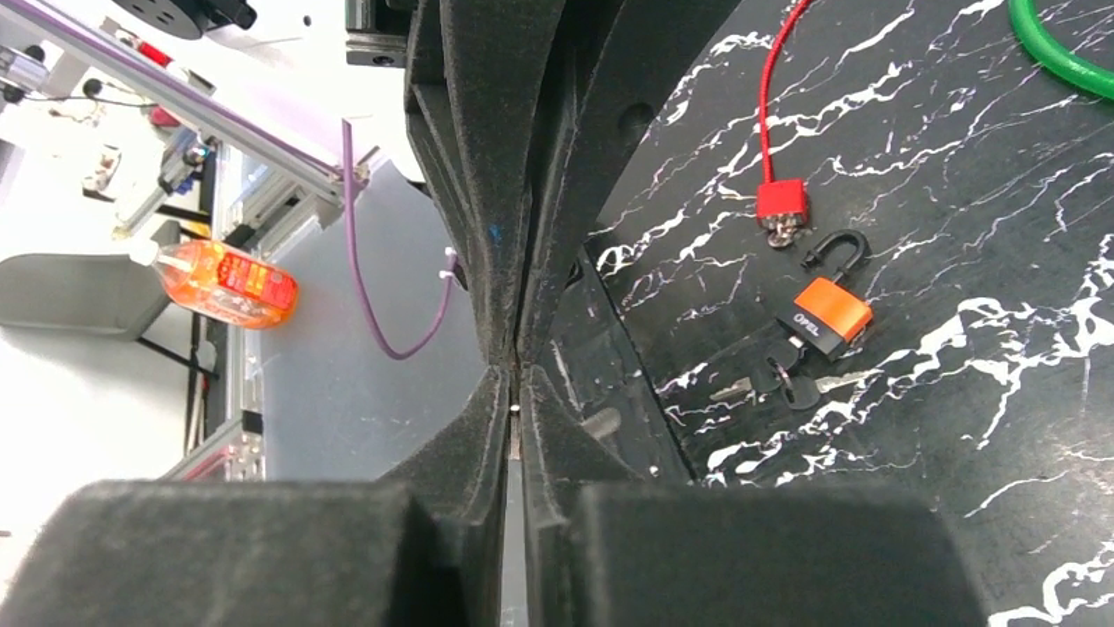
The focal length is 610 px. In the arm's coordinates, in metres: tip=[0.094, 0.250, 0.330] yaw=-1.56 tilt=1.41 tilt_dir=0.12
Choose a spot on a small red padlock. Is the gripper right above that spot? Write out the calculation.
Small red padlock: pixel (783, 207)
Spot straight below the gripper: (810, 521)
Gap right in the picture ≈ 0.036 m, ignoring height (the point only appears left of the landing spot because of the viewpoint)
Gap up in the picture ≈ 0.212 m
Picture right, in the arm's axes = (cos(yaw), sin(yaw)) = (cos(-1.56), sin(-1.56)) = (0.011, -1.000)
Picture up, in the arm's axes = (-sin(yaw), cos(yaw)) = (1.000, 0.011)
Move = gap right · picture right + gap up · picture up = 0.036 · (0.011, -1.000) + 0.212 · (1.000, 0.011) = (0.212, -0.034) m
Goal = tip + move = (0.094, 0.250) + (0.212, -0.034) = (0.306, 0.216) m
Length of the move = √(0.212² + (-0.034)²) = 0.215 m
Lined up (within 0.02 m)? 0.215 ≥ 0.02, so no
